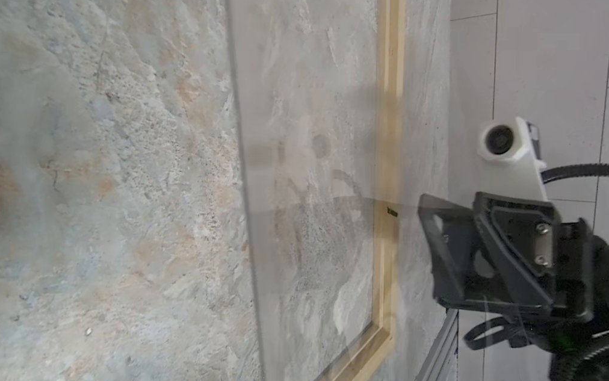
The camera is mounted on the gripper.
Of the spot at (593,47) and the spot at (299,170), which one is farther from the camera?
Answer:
The spot at (593,47) is the more distant one.
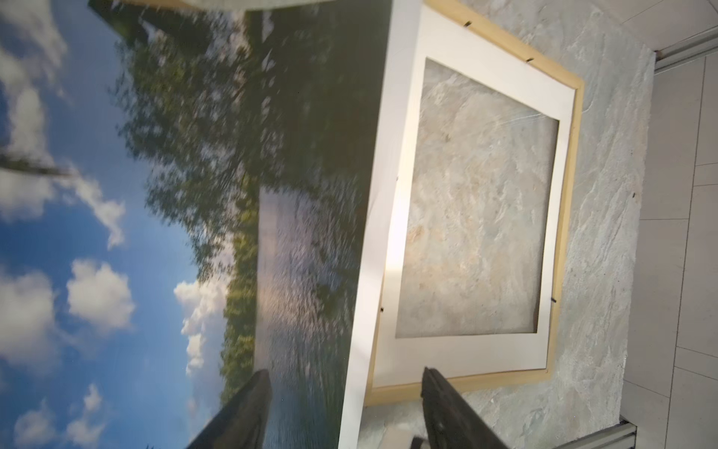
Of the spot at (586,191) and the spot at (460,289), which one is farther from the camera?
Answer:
The spot at (586,191) is the more distant one.
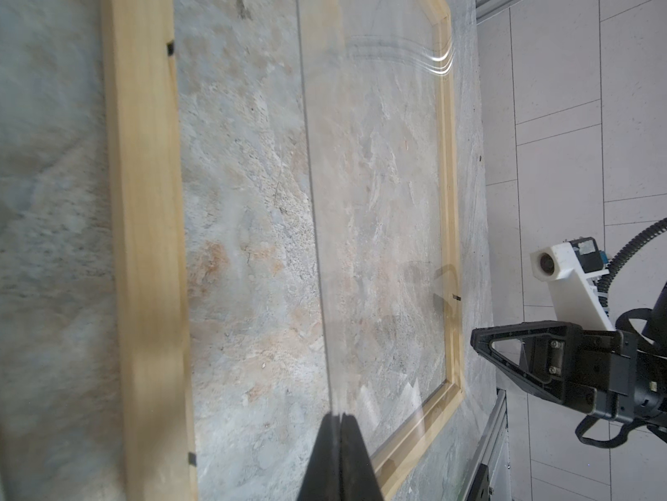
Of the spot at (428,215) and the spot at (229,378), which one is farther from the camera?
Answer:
The spot at (428,215) is the more distant one.
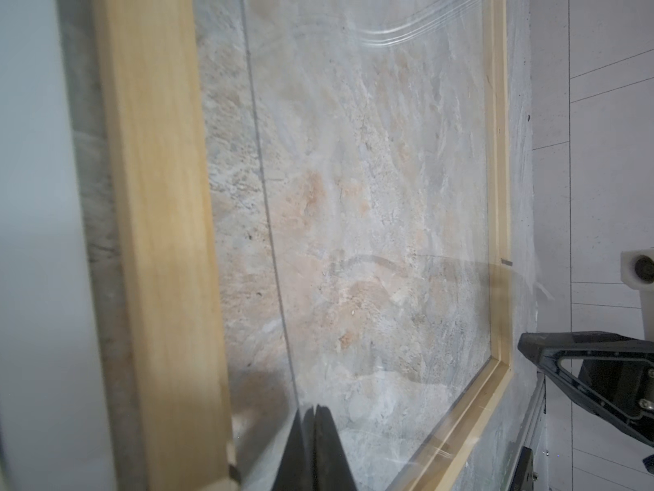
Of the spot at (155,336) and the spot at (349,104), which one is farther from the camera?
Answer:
The spot at (349,104) is the more distant one.
